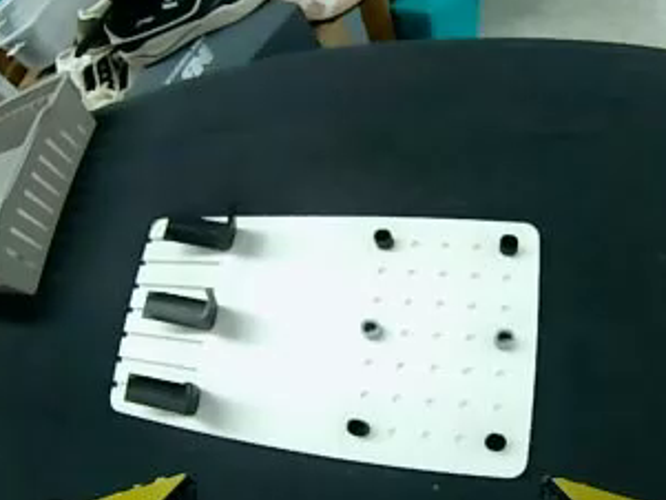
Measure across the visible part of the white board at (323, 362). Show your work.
Physical span ~ 15.7 cm
Opposite edges: (317, 454), (335, 218)
Apparent span = sqrt((335 - 317)**2 + (454 - 218)**2) = 237 px
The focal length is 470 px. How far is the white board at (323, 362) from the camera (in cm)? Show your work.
Distance from the camera = focal length * physical span / apparent span = 470 * 15.7 / 237 = 31.1 cm
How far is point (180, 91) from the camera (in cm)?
41.9
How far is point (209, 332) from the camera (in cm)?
31.5
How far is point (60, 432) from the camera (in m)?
0.33
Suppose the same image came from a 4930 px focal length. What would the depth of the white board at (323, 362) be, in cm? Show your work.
Distance from the camera = focal length * physical span / apparent span = 4930 * 15.7 / 237 = 326.6 cm
